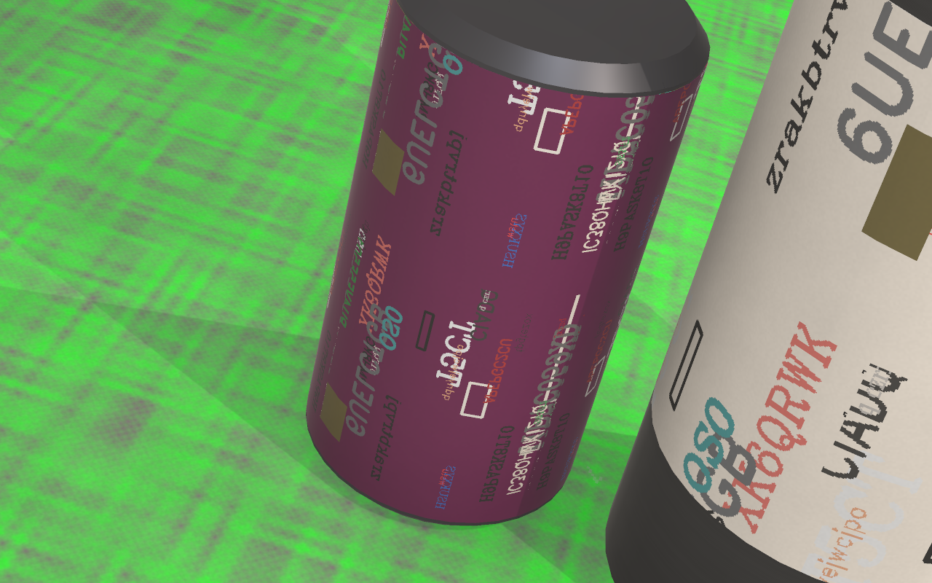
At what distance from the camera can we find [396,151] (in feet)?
1.078

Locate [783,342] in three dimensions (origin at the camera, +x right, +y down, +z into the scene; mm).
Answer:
(60, 10, 310)

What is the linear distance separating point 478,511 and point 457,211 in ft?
0.261

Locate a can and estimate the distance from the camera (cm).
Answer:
[494,243], 32.6 cm

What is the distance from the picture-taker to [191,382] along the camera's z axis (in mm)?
397

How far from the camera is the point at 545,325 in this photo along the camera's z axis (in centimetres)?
34.0

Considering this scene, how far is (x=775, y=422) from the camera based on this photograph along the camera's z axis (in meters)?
0.317

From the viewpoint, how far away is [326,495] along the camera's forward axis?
375 millimetres

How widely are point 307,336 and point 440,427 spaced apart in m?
0.078

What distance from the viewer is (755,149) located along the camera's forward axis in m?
0.316

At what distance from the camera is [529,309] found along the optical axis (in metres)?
0.336

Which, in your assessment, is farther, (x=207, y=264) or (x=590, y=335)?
(x=207, y=264)

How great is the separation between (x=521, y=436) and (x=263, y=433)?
0.067 meters

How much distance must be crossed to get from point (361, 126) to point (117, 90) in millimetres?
76

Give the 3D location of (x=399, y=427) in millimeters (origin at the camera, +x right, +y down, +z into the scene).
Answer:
(-15, 30, 357)

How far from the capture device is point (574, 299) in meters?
0.338

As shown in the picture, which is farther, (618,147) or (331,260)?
(331,260)

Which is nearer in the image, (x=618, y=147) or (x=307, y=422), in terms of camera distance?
(x=618, y=147)
